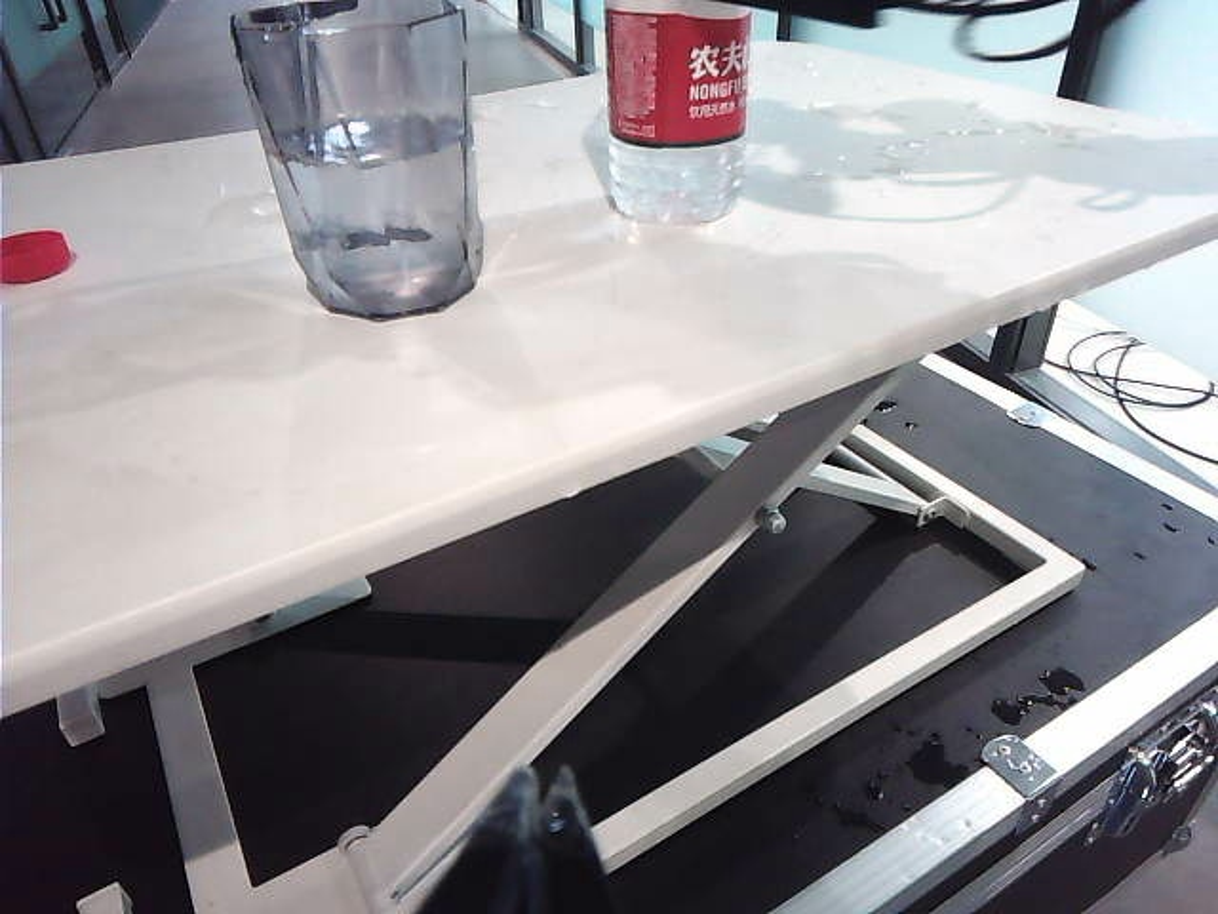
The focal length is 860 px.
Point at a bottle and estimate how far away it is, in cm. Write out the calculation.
Location: (678, 52)
Edges: (609, 111), (745, 111)
Span in pixels = 745 - 609 = 136 px
Physical span ≈ 6.3 cm
Distance = focal length * physical span / span in pixels = 860 * 6.3 / 136 = 39.8 cm
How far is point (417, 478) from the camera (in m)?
0.26
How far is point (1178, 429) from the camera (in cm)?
157.1
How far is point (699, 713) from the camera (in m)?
0.56
